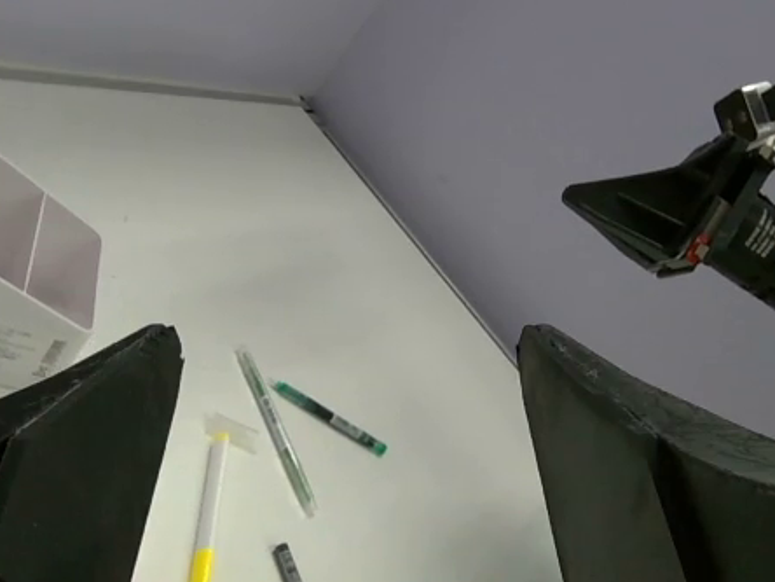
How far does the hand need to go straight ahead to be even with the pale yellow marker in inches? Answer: 5.6 inches
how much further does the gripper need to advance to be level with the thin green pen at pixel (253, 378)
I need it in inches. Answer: 8.0 inches
